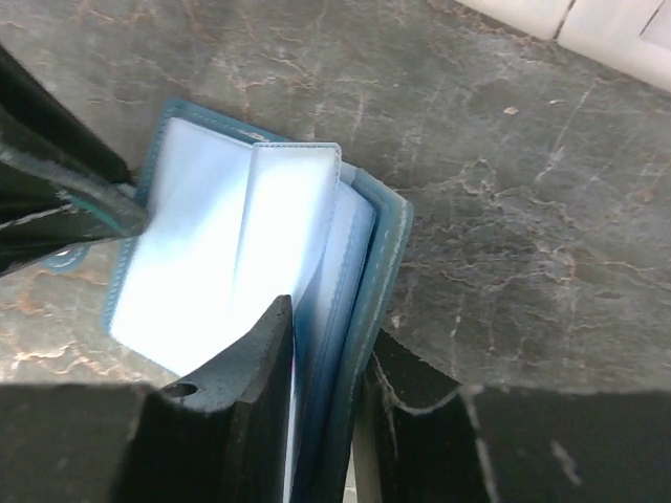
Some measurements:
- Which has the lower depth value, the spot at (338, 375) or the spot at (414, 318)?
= spot at (338, 375)
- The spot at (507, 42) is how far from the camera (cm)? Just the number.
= 13.8
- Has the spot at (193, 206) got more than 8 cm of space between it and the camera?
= yes
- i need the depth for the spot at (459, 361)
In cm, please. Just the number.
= 14.8
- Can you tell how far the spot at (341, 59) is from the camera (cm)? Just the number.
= 15.6
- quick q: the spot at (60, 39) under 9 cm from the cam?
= no
